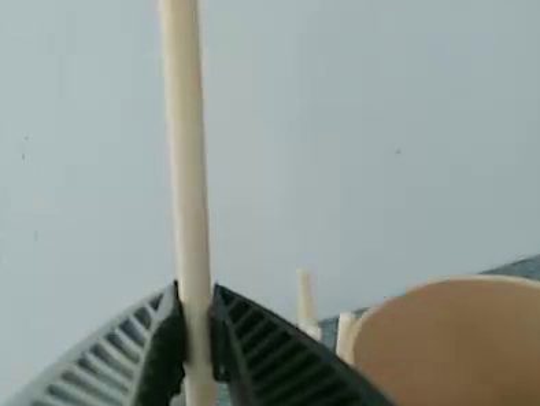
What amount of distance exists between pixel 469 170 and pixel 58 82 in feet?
1.042

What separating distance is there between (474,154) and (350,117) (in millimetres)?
117

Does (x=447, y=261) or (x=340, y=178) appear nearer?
(x=340, y=178)

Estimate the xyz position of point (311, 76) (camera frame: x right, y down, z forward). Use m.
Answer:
(0.029, -0.087, 0.425)

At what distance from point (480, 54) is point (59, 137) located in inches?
12.06

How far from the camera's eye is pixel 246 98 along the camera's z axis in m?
0.414

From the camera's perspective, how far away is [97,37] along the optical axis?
36.7 centimetres

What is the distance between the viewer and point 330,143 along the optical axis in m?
0.448

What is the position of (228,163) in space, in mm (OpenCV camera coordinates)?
(-29, -27, 426)

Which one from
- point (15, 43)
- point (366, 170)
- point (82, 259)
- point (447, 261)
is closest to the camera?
point (15, 43)

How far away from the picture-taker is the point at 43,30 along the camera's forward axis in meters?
0.355

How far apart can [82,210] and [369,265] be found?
0.229 meters

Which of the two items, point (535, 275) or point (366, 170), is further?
point (535, 275)

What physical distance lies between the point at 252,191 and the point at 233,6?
127 mm

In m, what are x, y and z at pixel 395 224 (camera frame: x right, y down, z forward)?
(0.099, 0.017, 0.492)

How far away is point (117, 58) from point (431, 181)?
258mm

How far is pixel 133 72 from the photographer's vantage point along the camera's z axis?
382 mm

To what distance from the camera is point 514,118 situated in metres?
0.495

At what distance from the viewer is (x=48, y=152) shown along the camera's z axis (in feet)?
1.242

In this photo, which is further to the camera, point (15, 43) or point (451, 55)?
point (451, 55)

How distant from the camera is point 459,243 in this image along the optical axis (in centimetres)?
52.2

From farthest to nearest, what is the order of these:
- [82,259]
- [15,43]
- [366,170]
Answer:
1. [366,170]
2. [82,259]
3. [15,43]

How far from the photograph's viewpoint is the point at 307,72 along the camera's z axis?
16.66 inches
